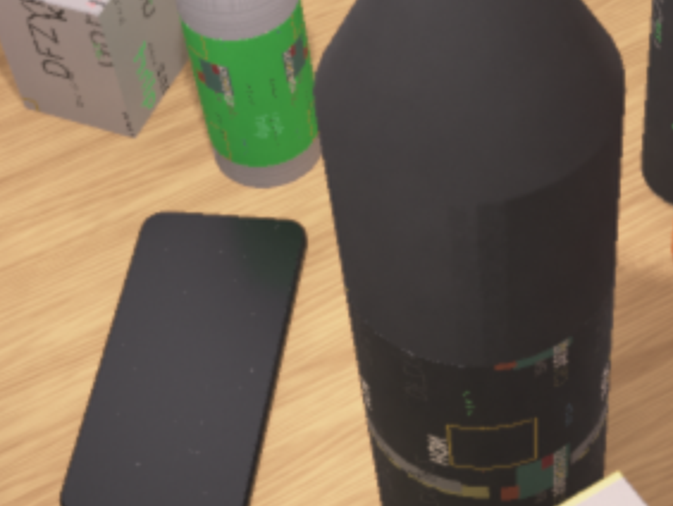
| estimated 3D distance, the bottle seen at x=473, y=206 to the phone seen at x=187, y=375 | 274 millimeters |
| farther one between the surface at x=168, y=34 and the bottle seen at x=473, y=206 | the surface at x=168, y=34 |
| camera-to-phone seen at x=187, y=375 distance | 673 millimeters |
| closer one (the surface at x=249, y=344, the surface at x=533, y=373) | the surface at x=533, y=373 |
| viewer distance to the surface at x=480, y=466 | 532 millimeters |
